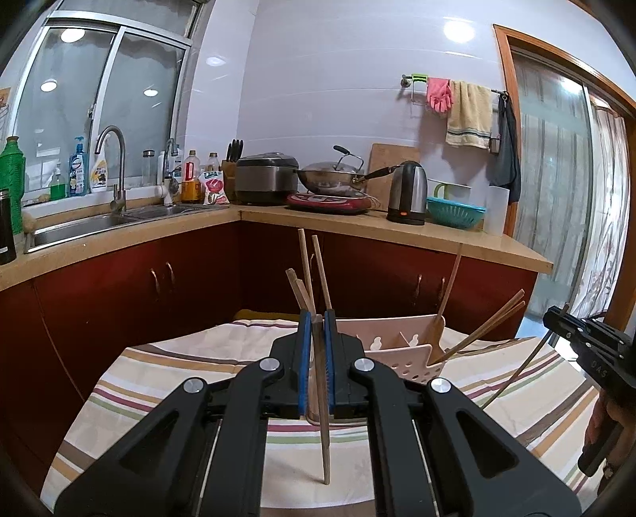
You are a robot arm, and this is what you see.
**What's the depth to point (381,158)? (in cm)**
Point (381,158) sits about 114.9 centimetres away.

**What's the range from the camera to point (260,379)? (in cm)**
Around 6.7 centimetres.

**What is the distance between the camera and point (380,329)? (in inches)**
About 12.0 inches from the camera.

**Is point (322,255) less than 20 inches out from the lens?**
No.

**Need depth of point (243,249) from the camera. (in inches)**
I'd estimate 37.6 inches.

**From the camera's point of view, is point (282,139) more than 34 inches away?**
Yes.

